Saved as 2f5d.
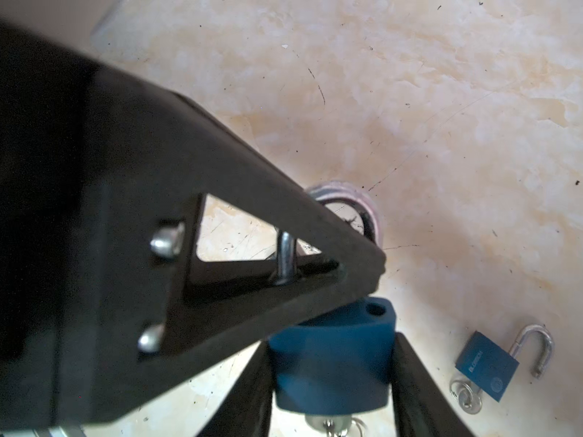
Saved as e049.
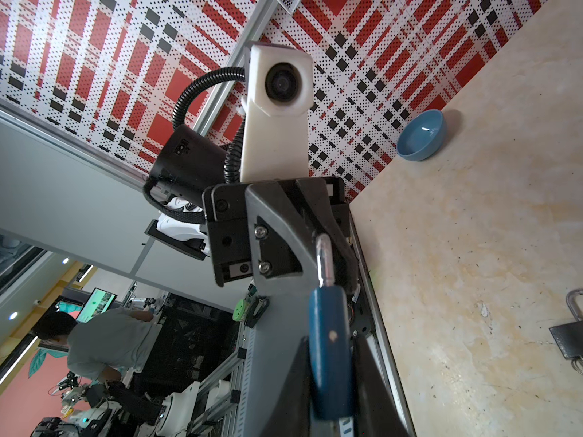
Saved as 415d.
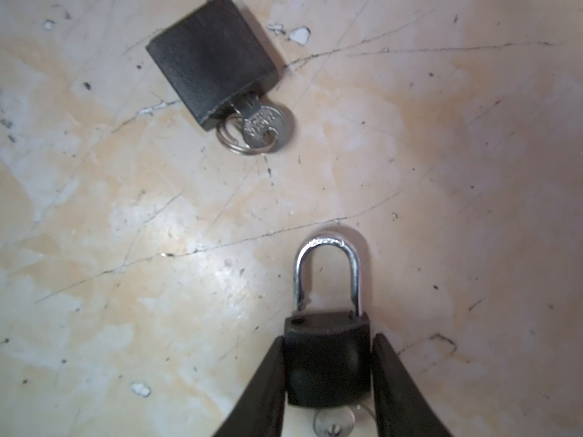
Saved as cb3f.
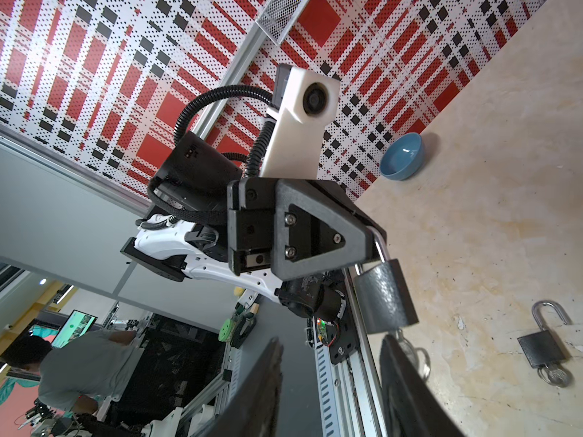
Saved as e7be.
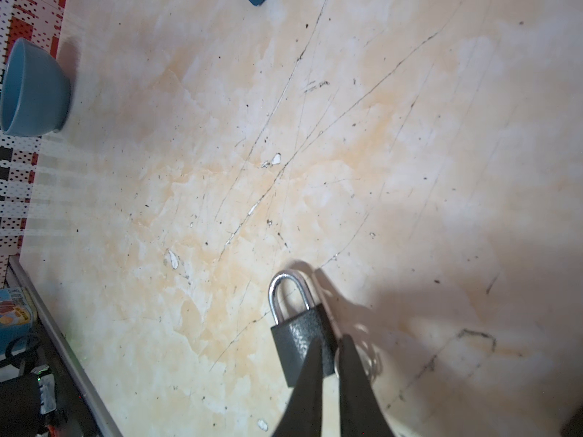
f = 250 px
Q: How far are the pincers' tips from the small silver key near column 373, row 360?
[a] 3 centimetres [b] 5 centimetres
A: a
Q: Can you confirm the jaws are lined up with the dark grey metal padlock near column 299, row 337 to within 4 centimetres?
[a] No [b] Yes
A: b
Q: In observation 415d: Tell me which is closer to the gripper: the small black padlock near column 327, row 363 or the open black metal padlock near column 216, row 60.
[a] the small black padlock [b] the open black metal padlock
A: a
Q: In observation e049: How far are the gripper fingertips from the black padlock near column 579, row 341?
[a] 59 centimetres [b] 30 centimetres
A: b
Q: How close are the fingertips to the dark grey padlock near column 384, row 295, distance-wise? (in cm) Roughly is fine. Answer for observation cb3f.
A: 4 centimetres.
